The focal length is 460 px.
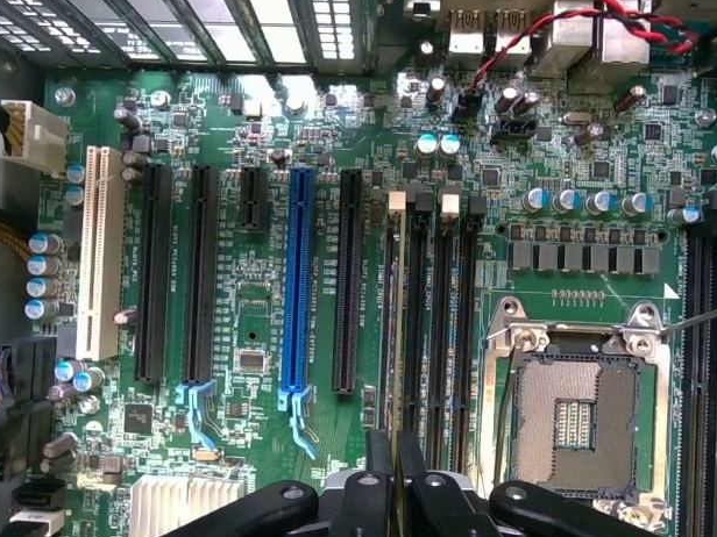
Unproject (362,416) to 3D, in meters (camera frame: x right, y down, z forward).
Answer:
(0.002, 0.062, 0.191)

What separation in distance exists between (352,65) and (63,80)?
12.6 cm

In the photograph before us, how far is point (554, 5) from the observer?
6.52 inches

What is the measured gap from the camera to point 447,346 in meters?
0.190

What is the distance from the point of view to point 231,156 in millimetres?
196

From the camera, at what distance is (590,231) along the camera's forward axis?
19.0 centimetres

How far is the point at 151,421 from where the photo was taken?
193mm

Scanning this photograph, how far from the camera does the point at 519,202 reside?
0.630 ft

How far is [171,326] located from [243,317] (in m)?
0.031

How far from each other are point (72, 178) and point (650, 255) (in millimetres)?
240

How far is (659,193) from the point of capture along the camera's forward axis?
0.190 m

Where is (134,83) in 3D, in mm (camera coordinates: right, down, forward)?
(-97, -81, 197)

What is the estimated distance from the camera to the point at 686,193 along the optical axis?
18.9 centimetres

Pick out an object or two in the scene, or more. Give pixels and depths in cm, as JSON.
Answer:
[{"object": "empty CPU socket", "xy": [572, 422], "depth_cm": 18.8}, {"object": "motherboard", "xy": [251, 312], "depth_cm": 19.4}]

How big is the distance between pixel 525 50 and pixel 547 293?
97mm
